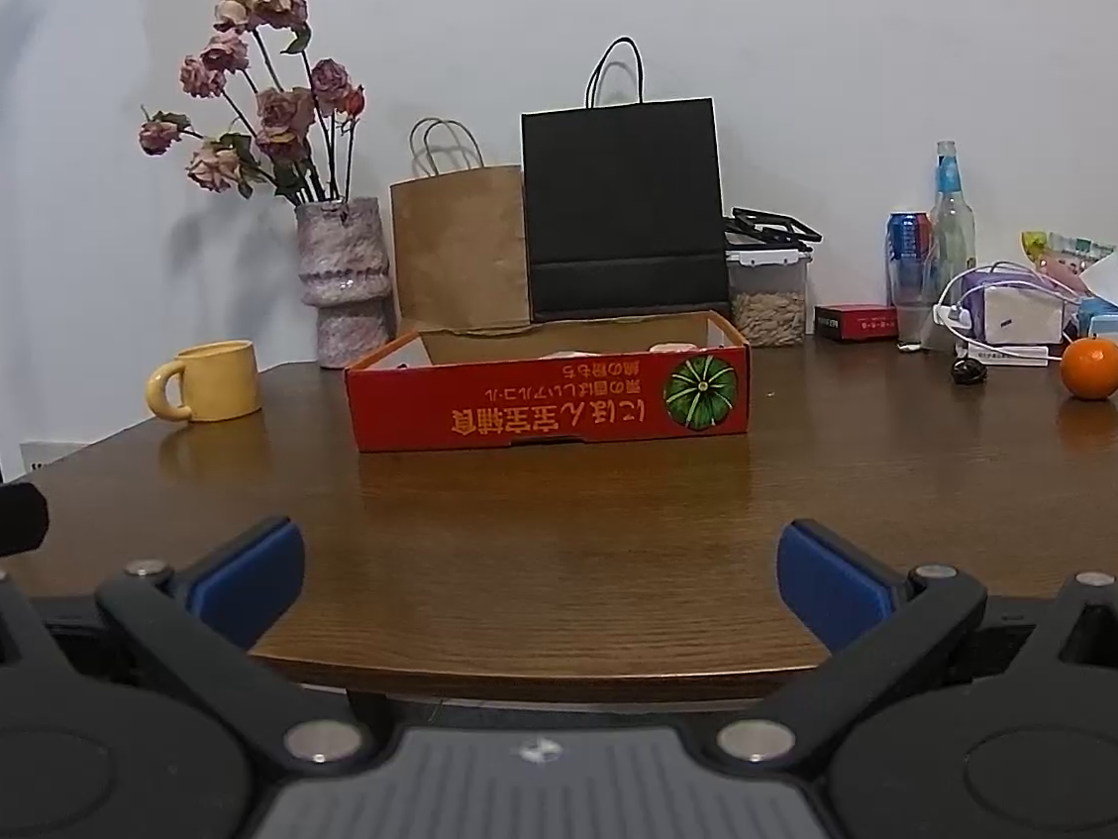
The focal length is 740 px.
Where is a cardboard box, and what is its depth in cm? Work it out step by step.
Pixel: (483, 388)
Edge pixels: (347, 394), (748, 371)
Size in pixels = √((748 - 347)² + (394 - 371)²) = 402 px
True size ≈ 32.4 cm
Depth = focal length × true size / size in pixels = 740 × 32.4 / 402 = 59.6 cm
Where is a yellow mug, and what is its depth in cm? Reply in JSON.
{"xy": [214, 375], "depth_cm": 76.0}
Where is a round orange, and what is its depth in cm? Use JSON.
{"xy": [1094, 362], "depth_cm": 52.4}
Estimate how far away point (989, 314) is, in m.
0.698
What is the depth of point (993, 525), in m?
0.350
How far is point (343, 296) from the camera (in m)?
1.008
